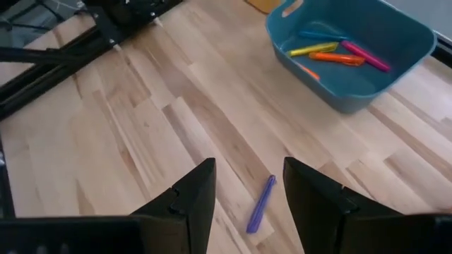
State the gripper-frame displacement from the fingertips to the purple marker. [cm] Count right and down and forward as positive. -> (2.8, 17.1, 16.5)
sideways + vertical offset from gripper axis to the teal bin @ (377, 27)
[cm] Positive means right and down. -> (21.7, -7.8)
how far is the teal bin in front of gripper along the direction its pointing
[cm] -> 28.9
